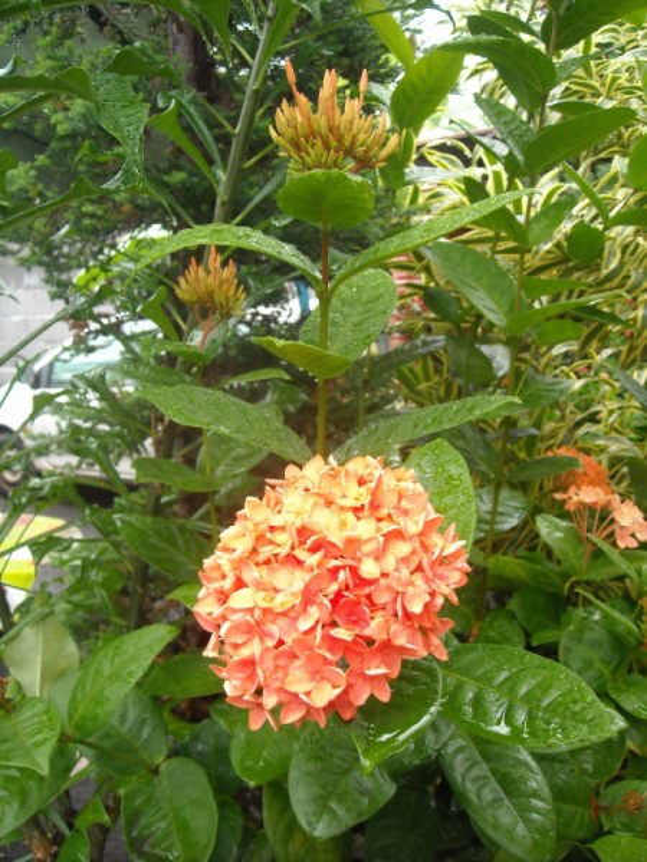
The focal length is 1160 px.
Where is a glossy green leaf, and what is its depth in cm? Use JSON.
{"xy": [421, 234], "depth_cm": 42.3}
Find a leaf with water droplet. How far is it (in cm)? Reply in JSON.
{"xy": [398, 713], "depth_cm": 41.4}
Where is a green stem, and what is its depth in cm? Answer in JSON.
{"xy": [322, 342], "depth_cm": 48.4}
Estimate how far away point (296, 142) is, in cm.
45.4
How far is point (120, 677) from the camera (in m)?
0.505
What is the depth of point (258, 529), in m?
0.440
